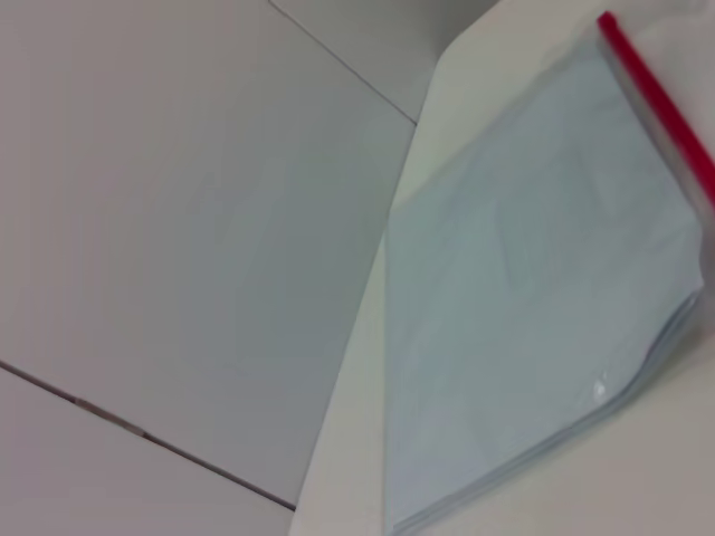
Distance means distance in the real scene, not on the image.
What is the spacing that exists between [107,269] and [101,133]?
0.10m

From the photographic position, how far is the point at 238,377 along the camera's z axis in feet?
1.58

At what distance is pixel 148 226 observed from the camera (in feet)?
1.54

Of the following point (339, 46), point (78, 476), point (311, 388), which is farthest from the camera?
point (339, 46)

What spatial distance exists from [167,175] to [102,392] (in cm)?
16.1

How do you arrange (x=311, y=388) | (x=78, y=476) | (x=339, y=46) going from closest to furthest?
1. (x=78, y=476)
2. (x=311, y=388)
3. (x=339, y=46)

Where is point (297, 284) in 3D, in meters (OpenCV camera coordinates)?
(-0.041, 0.011, 0.538)

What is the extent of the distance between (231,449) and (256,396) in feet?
0.14

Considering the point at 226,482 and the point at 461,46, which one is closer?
the point at 226,482

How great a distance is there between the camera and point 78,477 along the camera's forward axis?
1.306 feet

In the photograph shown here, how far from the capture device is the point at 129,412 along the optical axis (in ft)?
1.40

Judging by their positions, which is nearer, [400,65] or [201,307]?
[201,307]

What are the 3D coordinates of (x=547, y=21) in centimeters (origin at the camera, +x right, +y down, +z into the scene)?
(16.0, -20.1, 55.4)

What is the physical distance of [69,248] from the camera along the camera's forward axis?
433 millimetres

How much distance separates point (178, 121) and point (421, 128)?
0.26 m

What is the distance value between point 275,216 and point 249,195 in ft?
0.09

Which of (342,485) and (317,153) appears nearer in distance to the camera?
(342,485)

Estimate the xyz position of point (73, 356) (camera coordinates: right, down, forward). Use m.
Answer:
(-0.167, 0.052, 0.415)

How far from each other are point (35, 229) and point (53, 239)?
0.01m

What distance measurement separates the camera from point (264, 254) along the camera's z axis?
1.728 feet

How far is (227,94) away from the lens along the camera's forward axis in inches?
21.57

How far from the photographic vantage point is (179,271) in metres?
0.48

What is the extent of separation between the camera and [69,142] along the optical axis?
0.45 metres
